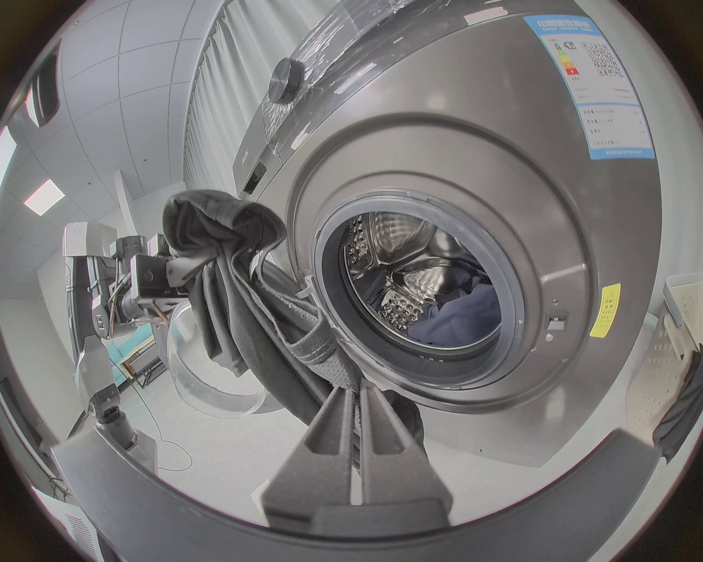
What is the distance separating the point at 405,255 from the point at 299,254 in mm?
320

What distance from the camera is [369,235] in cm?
59.7

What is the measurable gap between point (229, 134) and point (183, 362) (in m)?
1.710

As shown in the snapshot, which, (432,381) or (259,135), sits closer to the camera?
(259,135)

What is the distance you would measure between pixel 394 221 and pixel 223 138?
5.917 feet

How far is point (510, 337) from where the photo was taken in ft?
0.508

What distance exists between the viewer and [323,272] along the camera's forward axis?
0.333 metres

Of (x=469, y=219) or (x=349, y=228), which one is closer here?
(x=469, y=219)

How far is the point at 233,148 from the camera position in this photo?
1197 millimetres

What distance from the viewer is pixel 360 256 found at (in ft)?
1.962

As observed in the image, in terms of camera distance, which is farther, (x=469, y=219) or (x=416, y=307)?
(x=416, y=307)

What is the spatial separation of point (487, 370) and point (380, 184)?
0.837 ft

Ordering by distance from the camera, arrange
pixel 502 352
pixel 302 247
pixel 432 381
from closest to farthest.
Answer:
pixel 502 352, pixel 432 381, pixel 302 247

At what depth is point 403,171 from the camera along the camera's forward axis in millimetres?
159

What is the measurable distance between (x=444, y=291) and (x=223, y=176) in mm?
2146

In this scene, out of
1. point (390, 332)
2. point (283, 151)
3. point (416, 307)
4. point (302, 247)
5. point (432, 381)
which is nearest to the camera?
point (283, 151)

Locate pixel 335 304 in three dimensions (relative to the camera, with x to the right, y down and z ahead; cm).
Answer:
(-3.1, 4.9, 37.9)

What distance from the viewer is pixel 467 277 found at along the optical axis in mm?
478

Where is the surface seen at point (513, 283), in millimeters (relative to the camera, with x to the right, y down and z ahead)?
(141, 2, 135)

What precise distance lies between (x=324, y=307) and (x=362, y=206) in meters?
0.244

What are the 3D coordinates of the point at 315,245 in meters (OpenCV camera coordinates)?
(-0.057, -0.056, 0.298)

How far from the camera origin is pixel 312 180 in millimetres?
240

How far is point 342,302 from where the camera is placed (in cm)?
39.3
